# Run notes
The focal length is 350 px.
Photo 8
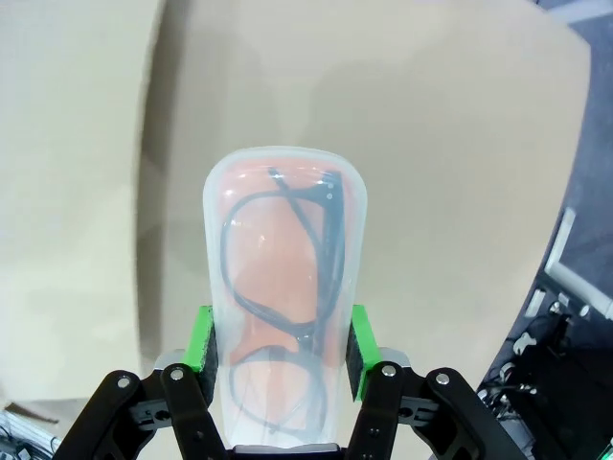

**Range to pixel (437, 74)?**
0.210 meters

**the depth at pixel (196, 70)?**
0.206 meters

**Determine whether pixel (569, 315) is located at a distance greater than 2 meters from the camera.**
No

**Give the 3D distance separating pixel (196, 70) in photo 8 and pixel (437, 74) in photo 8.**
0.164 meters

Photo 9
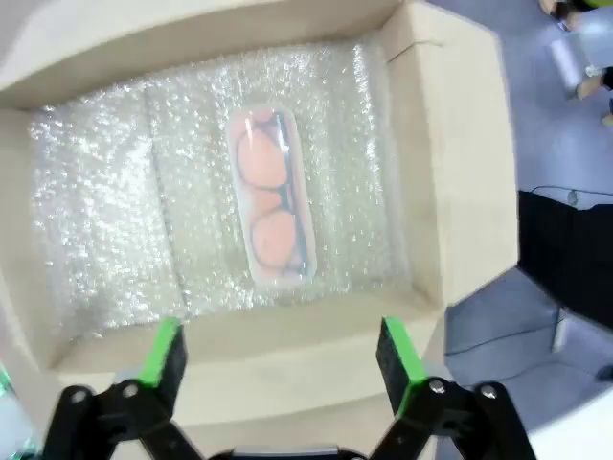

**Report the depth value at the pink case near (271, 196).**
0.298 meters

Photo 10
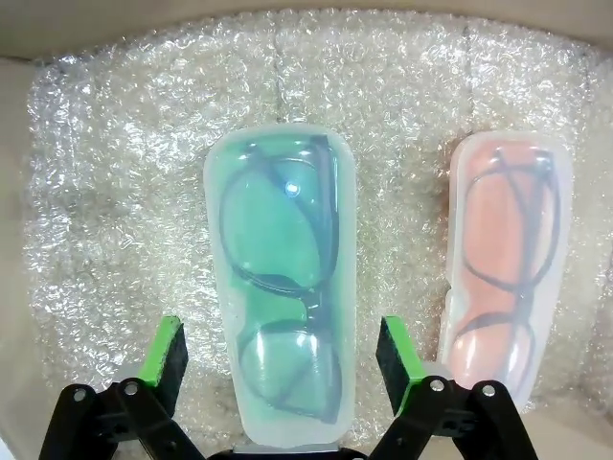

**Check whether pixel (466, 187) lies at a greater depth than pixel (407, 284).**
No

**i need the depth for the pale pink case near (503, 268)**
0.148 meters

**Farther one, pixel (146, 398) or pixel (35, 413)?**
Pixel (35, 413)

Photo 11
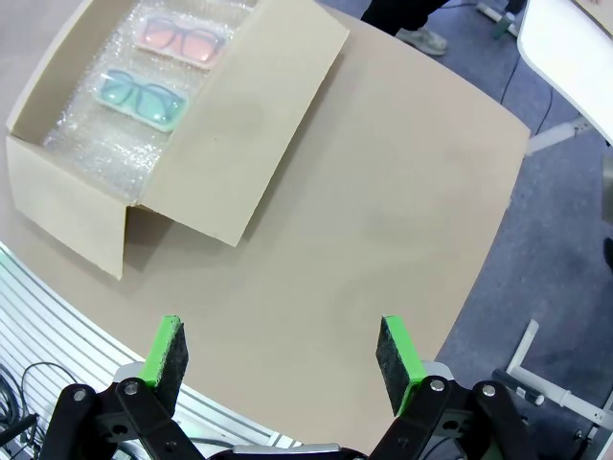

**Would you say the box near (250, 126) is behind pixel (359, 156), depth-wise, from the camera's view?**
No

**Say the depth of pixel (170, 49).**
0.427 meters

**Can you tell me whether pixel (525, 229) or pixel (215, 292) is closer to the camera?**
Pixel (215, 292)

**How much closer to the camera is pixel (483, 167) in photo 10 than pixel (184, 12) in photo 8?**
0.050 meters

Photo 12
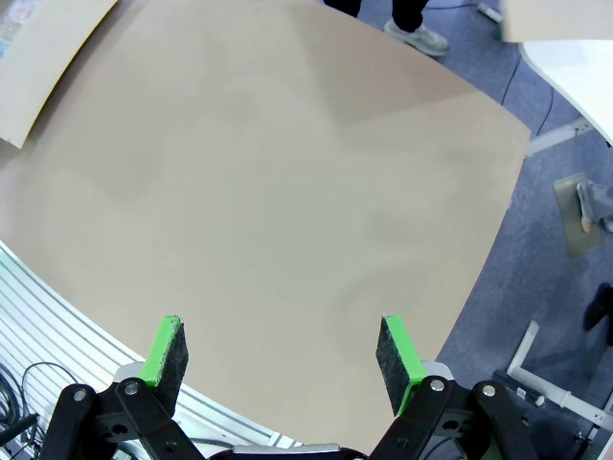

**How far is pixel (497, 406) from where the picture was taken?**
0.082 meters

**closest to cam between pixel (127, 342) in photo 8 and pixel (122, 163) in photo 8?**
Pixel (122, 163) in photo 8

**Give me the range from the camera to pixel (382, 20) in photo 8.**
0.198 meters

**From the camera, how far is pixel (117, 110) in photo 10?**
0.143 meters

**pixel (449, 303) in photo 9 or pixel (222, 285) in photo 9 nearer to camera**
Pixel (449, 303) in photo 9

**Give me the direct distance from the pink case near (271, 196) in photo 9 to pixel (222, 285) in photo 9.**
0.098 meters

